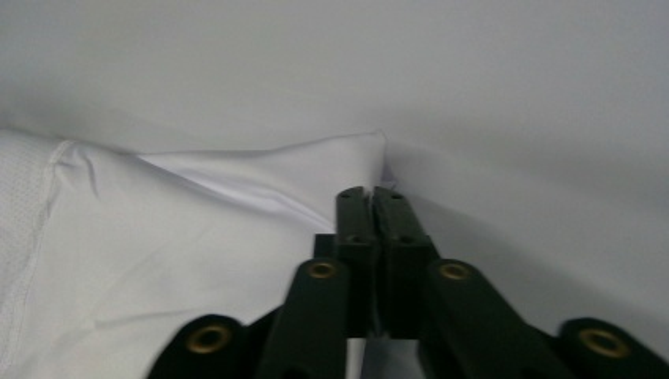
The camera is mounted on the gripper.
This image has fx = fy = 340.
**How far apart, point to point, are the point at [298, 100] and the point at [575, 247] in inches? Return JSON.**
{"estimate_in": 5.3}

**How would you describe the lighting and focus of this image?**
The lighting is dim and the image is somewhat soft and grainy.

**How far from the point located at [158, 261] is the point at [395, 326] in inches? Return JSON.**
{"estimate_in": 4.1}

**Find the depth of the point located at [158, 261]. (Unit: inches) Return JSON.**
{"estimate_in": 5.4}

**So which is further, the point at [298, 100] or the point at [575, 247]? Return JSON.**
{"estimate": "point at [298, 100]"}

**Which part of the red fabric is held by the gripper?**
The fabric is white, not red.

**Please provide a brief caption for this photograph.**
Black robotic gripper at the edge of white fabric

